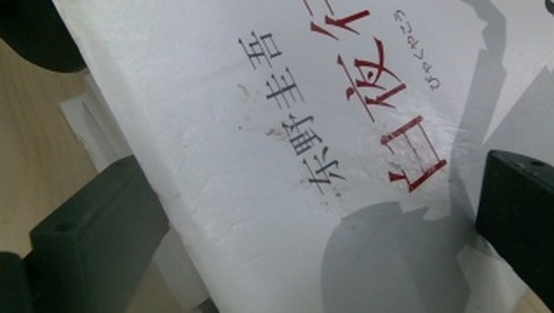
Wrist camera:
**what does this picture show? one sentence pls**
A close-up of a white book cover with red and black characters, seen between dark gripper fingers over a light wood-toned surface.

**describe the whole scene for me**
A white book with red and black East Asian characters on its cover lies tilted across the view, with dark gripper fingers at the left and right edges. The cover looks a bit scuffed and has grey shadows falling over its lower right. A light wood-toned surface shows at the left, with something white and flat partly visible under or beside the book.

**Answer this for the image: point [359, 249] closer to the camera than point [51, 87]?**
Yes.

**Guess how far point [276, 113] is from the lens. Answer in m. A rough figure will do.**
0.09

